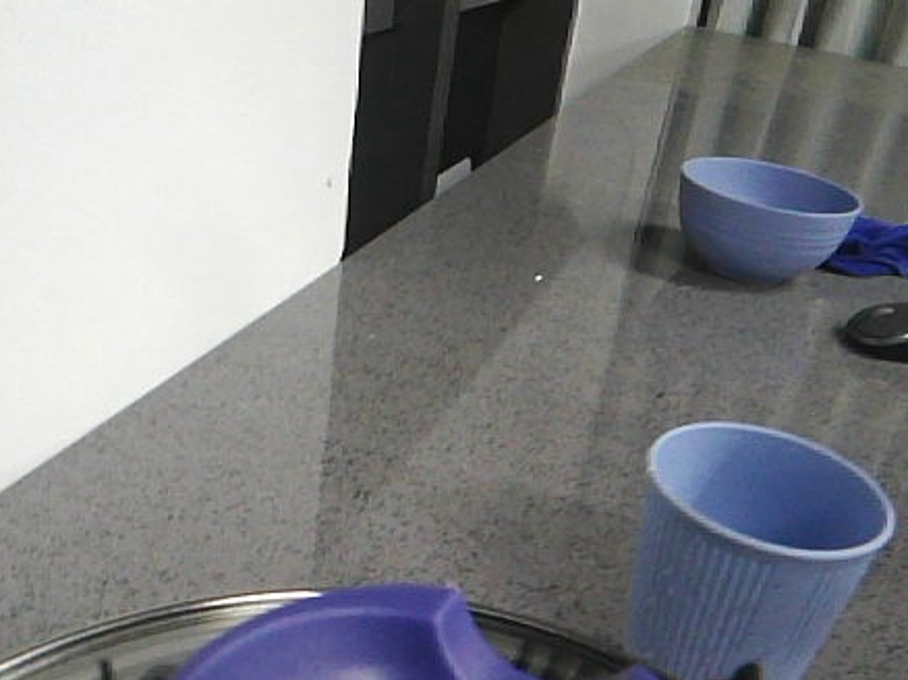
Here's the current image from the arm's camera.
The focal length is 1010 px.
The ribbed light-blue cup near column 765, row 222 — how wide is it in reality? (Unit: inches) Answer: 5.1in
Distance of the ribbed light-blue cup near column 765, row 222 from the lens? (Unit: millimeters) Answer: 782mm
